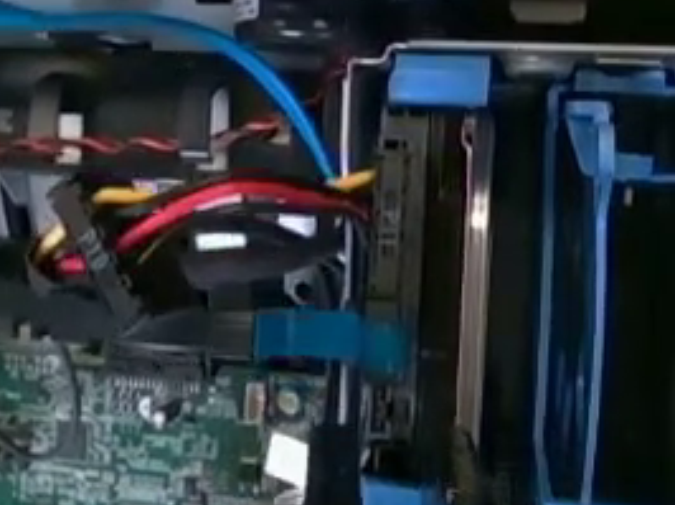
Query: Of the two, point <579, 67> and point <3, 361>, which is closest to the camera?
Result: Point <579, 67>.
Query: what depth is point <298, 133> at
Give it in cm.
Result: 22.6 centimeters.
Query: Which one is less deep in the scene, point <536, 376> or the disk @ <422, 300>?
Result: The disk @ <422, 300>.
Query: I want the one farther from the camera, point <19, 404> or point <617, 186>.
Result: Point <19, 404>.
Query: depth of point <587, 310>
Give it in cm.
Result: 19.9 centimeters.
